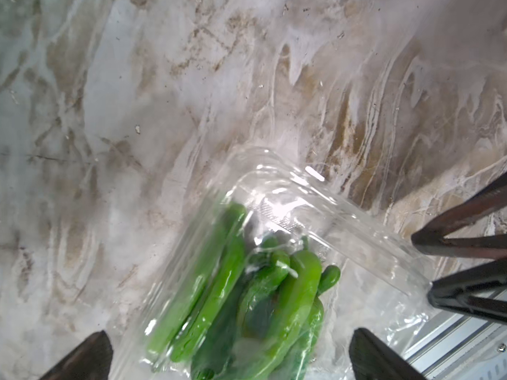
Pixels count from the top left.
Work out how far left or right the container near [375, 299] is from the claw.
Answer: 12.2 cm to the right
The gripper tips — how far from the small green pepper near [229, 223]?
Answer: roughly 7.4 cm
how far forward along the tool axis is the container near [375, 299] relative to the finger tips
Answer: roughly 9.0 cm
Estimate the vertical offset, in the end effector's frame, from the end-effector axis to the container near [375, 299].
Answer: 7.5 cm down
